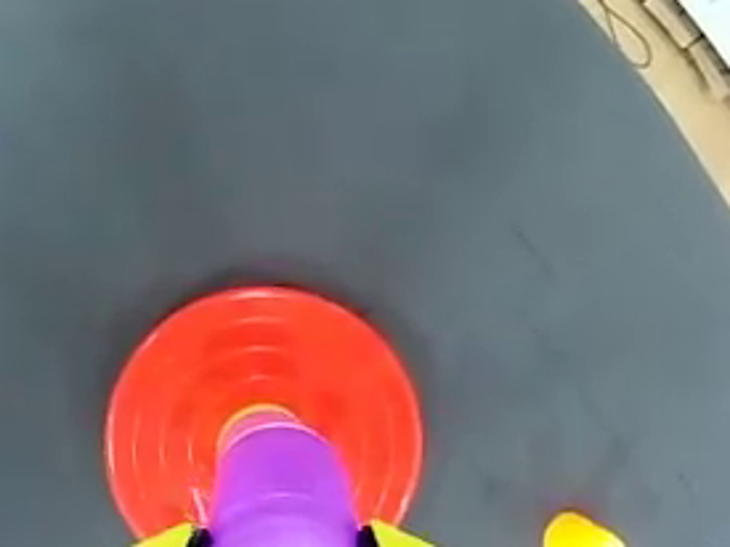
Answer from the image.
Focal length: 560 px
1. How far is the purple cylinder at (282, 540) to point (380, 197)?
About 26 cm, straight-line.
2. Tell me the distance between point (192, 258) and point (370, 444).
Looks like 14 cm.
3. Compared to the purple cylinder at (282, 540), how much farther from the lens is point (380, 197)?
Point (380, 197) is farther by 24 cm.
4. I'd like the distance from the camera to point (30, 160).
29 cm, roughly.
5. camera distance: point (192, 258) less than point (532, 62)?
Yes
